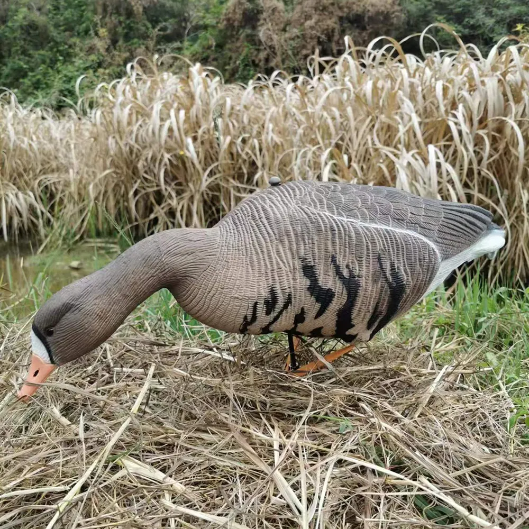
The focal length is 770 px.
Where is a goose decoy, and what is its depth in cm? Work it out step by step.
Location: (277, 268)
Endpoints: (33, 320), (500, 228)
Apparent size = √((500 − 33)² + (320 − 228)²) = 476 px
True size ≈ 65.0 cm
Depth = focal length × true size ÷ apparent size = 770 × 65.0 ÷ 476 = 105.1 cm
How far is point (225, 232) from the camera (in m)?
1.066
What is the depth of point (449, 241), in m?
1.136
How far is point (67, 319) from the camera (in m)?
0.997
